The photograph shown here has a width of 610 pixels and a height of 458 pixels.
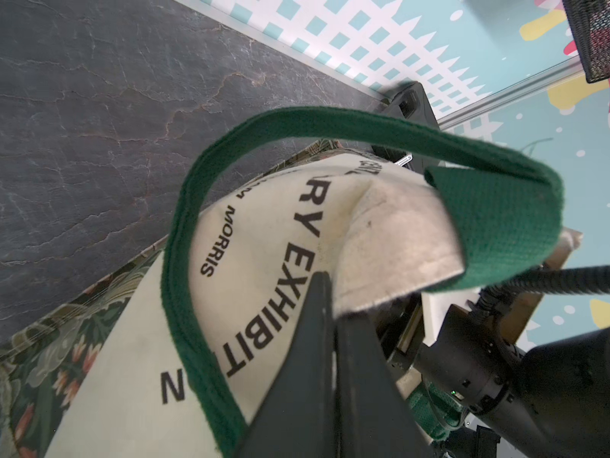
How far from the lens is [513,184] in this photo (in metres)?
0.084

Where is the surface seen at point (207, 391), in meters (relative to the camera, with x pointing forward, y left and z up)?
(0.102, 0.039, -0.061)

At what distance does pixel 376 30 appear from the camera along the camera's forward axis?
0.436m

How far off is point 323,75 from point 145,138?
35.5 cm

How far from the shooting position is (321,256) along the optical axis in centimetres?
10.3

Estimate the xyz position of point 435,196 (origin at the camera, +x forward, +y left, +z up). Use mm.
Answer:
(89, -45, 10)

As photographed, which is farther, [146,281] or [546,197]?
[146,281]

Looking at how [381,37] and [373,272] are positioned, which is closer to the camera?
[373,272]

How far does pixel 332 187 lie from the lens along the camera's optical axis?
0.108 m

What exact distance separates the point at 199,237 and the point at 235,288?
0.036m

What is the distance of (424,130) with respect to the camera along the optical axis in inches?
3.88

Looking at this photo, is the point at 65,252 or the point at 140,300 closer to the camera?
the point at 140,300

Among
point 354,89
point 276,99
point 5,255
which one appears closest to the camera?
point 5,255

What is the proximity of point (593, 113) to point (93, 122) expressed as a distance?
976 mm

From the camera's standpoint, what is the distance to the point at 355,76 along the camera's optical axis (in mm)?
534

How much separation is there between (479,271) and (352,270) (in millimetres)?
39

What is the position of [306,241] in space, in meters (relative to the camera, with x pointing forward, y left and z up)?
(0.108, -0.001, -0.005)

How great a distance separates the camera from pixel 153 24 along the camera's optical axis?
29.5cm

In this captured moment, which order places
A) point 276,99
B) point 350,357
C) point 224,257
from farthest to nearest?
1. point 276,99
2. point 224,257
3. point 350,357

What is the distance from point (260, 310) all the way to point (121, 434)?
7.9cm

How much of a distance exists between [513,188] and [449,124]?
84.8 centimetres

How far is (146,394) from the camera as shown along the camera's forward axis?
0.374 ft

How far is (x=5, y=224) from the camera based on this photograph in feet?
0.668
